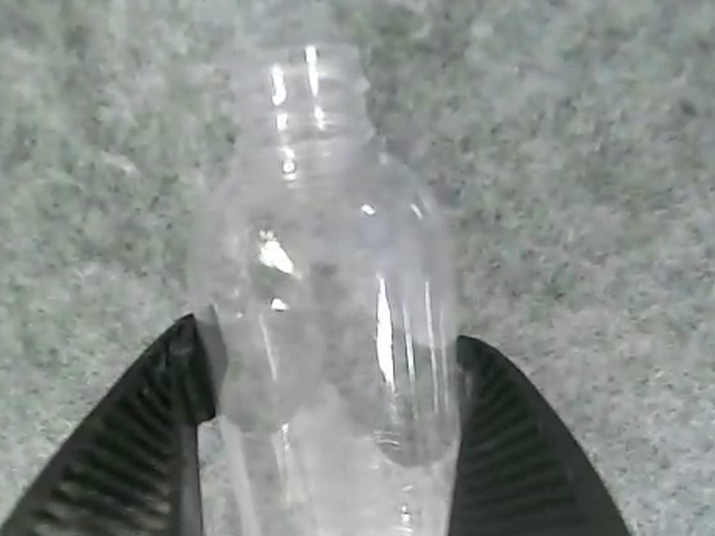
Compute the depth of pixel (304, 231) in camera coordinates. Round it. 12 cm
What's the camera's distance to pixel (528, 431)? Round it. 10 cm
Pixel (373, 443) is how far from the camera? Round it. 14 cm
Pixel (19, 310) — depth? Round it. 14 cm
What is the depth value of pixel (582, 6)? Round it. 11 cm
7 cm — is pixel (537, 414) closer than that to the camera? no
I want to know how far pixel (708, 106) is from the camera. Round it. 12 cm
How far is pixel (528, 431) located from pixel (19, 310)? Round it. 10 cm
